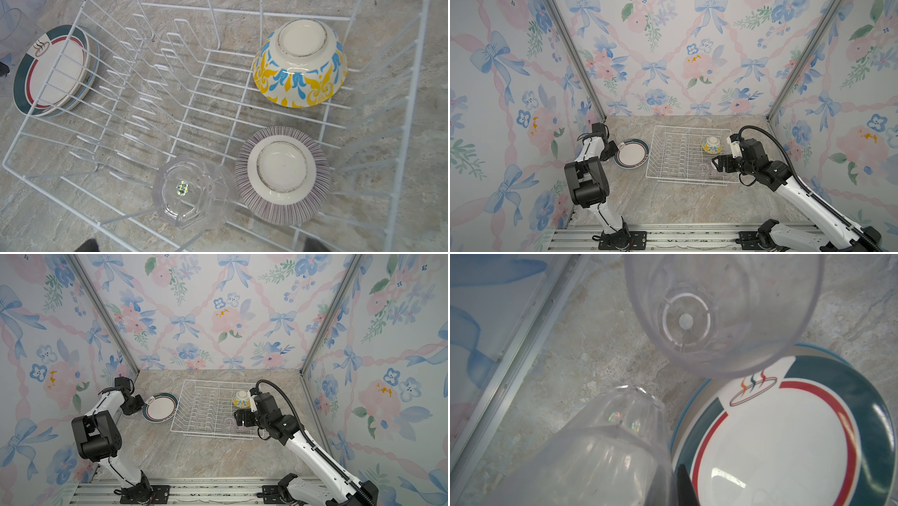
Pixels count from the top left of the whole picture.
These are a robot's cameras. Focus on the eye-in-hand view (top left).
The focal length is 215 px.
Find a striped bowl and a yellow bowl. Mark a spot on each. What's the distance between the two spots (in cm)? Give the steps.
Striped bowl: at (281, 175), depth ≈ 21.7 cm
Yellow bowl: at (299, 64), depth ≈ 25.3 cm
Gap in the image plane ≈ 12.0 cm
Depth gap = 25.3 − 21.7 = 3.6 cm
Total distance = √(gap in the image plane² + depth gap²) = √(12.0² + 3.6²) = 12.5 cm
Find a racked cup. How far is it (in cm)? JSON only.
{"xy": [191, 194], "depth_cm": 21.2}
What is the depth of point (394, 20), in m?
0.308
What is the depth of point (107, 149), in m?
0.404
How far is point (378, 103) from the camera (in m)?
0.284
